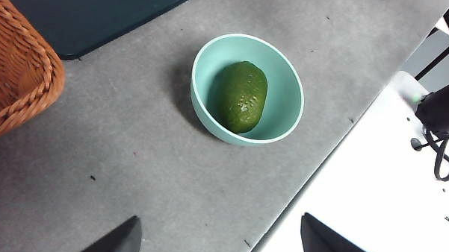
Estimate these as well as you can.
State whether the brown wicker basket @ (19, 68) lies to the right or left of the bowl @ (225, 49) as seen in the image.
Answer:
left
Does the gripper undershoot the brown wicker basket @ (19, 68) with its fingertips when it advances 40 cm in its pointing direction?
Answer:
No.
